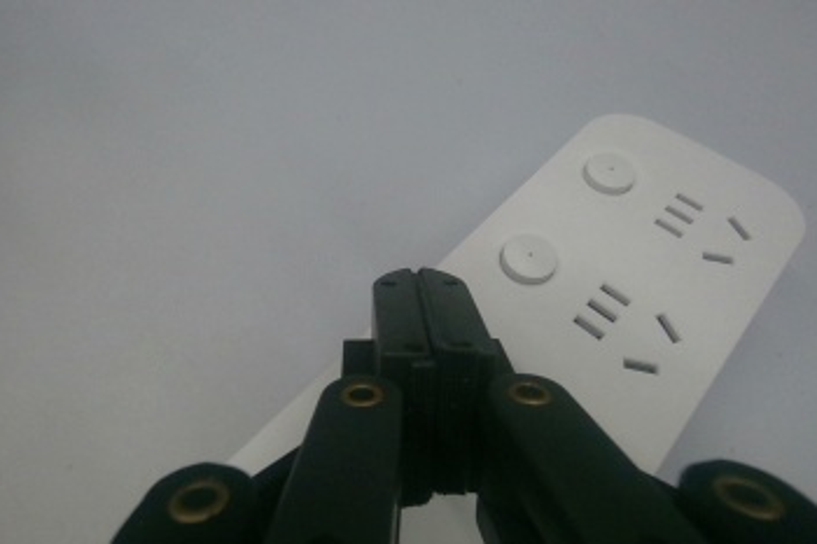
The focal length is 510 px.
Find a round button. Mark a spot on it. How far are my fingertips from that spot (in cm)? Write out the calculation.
Where the fingertips would meet: at (400, 318), depth ≈ 11.2 cm
Round button: at (528, 257), depth ≈ 12.9 cm
Forward = object depth - fingertip depth = 12.9 - 11.2 = 1.7 cm
Right of the fingertips ≈ 3.4 cm
Down from the fingertips ≈ -1.4 cm
Distance = √(forward² + right² + down²) = √(1.7² + 3.4² + (-1.4)²) = 4.1 cm
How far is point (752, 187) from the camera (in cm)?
14.4
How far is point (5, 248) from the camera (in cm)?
17.5
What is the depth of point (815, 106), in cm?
20.8
